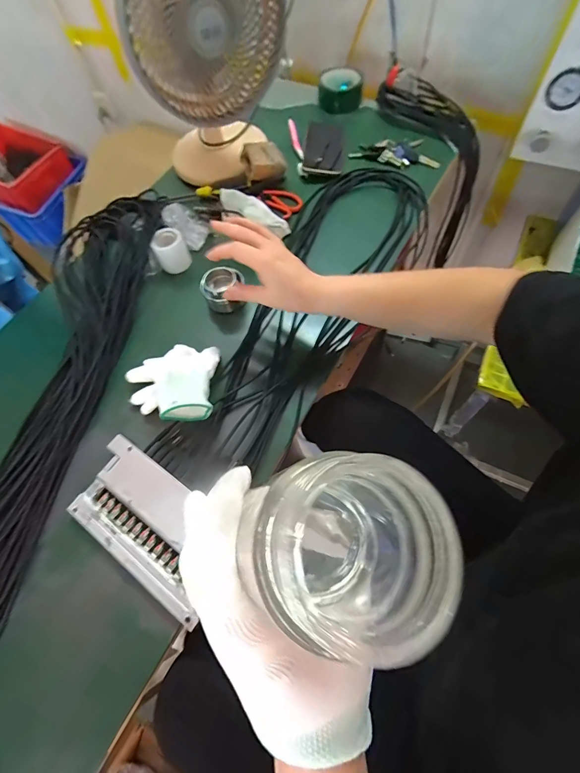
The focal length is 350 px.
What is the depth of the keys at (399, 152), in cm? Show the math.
Edge pixels: (349, 158), (434, 160)
Real size ≈ 16.1 cm
Size in the image = sqrt((434 - 349)^2 + (160 - 158)^2) = 85 px
Depth = focal length * real size / size in the image = 350 * 16.1 / 85 = 66.3 cm
